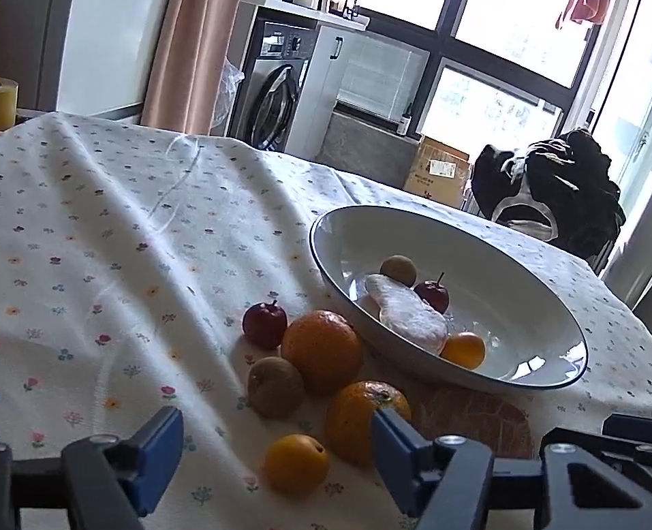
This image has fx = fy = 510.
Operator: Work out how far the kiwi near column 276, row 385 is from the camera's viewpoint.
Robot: It's about 22 cm away.
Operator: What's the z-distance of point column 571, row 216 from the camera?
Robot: Roughly 119 cm.
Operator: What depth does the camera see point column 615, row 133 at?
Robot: It's roughly 177 cm from the lens.
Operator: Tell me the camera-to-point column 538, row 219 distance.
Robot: That's 125 cm.
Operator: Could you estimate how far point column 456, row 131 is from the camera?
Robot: I'd say 281 cm.
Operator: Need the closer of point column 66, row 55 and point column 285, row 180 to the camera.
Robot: That's point column 285, row 180.
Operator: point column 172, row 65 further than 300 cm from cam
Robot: No
